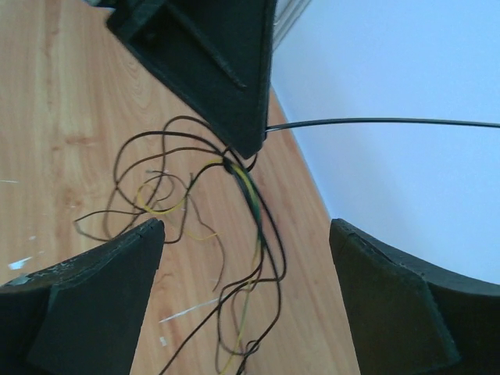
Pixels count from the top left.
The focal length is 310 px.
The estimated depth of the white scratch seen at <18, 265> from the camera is 286 mm.
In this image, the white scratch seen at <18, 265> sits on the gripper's left.
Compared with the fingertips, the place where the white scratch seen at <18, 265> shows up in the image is lower.
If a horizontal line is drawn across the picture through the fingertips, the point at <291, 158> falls above it.
